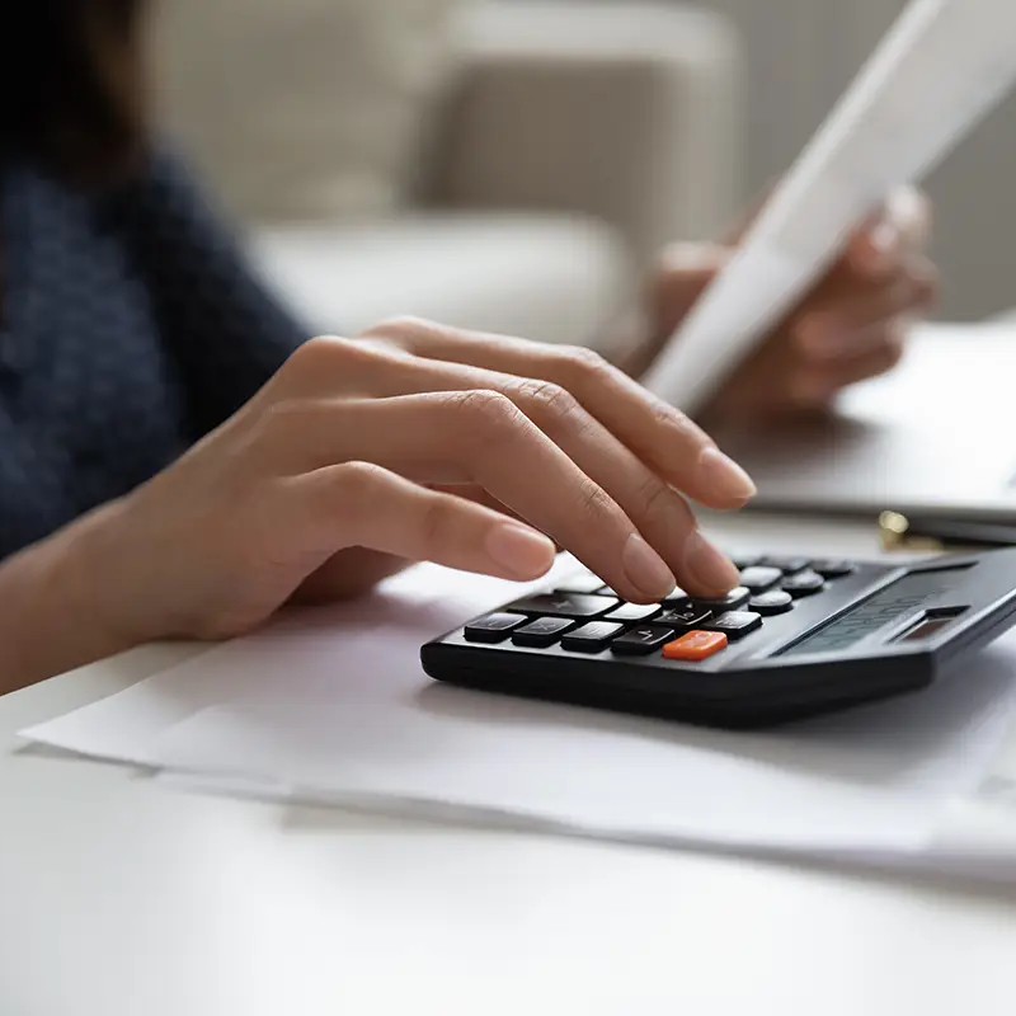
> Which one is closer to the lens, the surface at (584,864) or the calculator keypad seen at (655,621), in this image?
The surface at (584,864).
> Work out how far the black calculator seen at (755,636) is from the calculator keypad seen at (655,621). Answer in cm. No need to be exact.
Approximately 2 centimetres.
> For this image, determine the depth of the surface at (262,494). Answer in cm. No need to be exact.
Approximately 57 centimetres.
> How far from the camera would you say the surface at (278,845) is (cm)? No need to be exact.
Approximately 48 centimetres.
